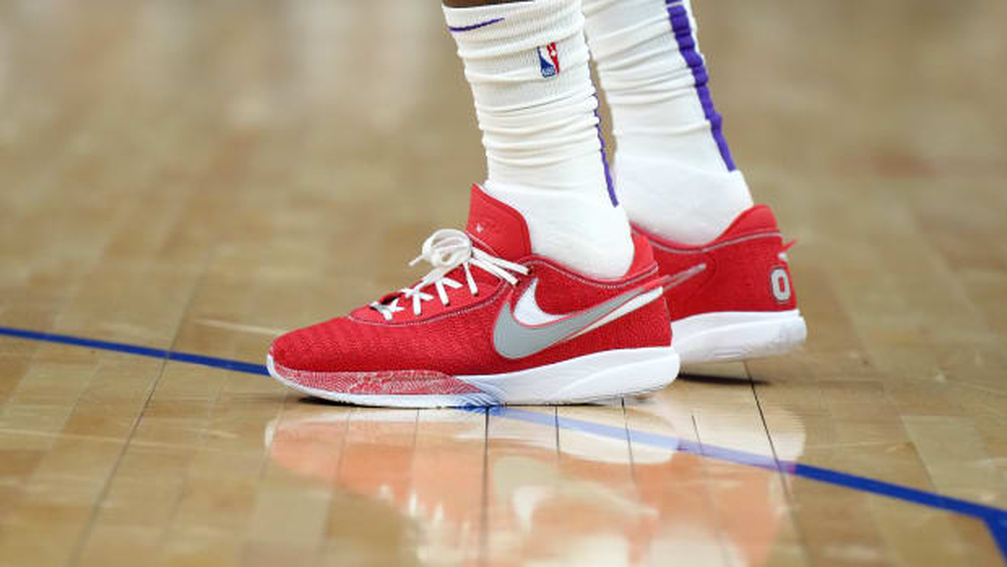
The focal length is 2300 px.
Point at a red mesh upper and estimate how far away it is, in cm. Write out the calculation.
Location: (479, 314)
Endpoints: (272, 353), (655, 278)
Apparent size = sqrt((655 - 272)^2 + (353 - 278)^2) = 390 px
Real size ≈ 29.8 cm
Depth = focal length * real size / apparent size = 2300 * 29.8 / 390 = 175.7 cm
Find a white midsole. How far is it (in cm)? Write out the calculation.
Location: (536, 382)
Endpoints: (276, 379), (676, 369)
Apparent size = sqrt((676 - 276)^2 + (379 - 369)^2) = 400 px
Real size ≈ 30.7 cm
Depth = focal length * real size / apparent size = 2300 * 30.7 / 400 = 176.5 cm
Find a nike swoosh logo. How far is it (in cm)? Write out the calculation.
Location: (562, 324)
Endpoints: (494, 340), (663, 293)
Apparent size = sqrt((663 - 494)^2 + (340 - 293)^2) = 175 px
Real size ≈ 13.4 cm
Depth = focal length * real size / apparent size = 2300 * 13.4 / 175 = 176.1 cm
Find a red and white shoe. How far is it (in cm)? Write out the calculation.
Location: (491, 328)
Endpoints: (270, 351), (666, 312)
Apparent size = sqrt((666 - 270)^2 + (351 - 312)^2) = 398 px
Real size ≈ 30.5 cm
Depth = focal length * real size / apparent size = 2300 * 30.5 / 398 = 176.3 cm
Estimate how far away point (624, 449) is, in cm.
167.8
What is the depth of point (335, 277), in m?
2.17
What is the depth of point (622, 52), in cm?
183.7
